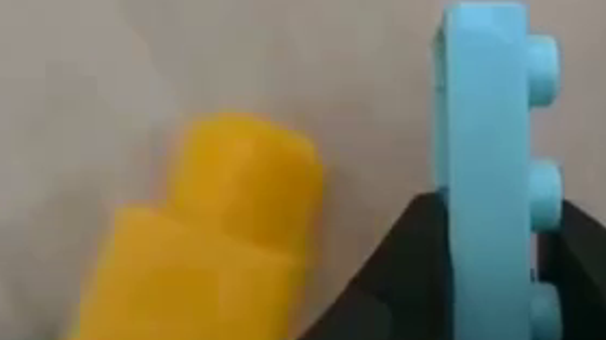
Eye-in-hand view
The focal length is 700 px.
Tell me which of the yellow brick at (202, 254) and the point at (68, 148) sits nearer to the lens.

The yellow brick at (202, 254)

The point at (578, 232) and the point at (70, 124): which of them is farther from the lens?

The point at (70, 124)

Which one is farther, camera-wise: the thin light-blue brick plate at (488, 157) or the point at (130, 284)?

The point at (130, 284)

